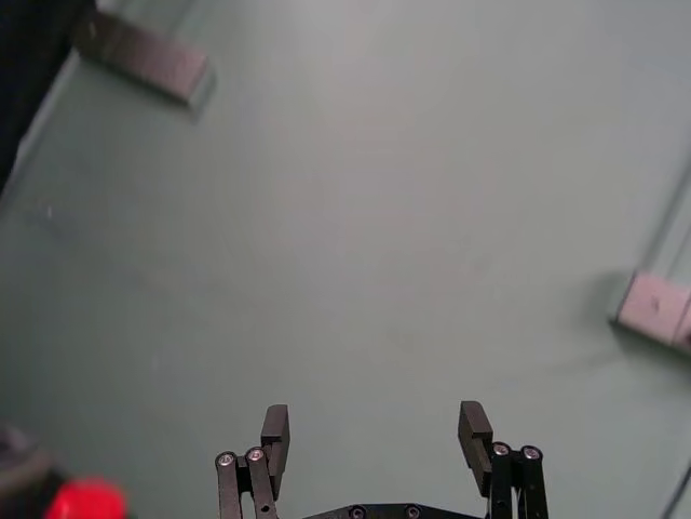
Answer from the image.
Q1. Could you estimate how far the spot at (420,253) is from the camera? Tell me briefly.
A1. About 72.4 centimeters from the camera.

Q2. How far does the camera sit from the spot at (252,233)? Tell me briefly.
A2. Somewhere near 75.0 centimeters.

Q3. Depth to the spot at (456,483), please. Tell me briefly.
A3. Roughly 68.7 centimeters.

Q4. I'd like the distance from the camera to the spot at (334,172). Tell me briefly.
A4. About 74.9 centimeters.

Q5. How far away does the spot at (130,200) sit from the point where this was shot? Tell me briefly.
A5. Maybe 77.4 centimeters.

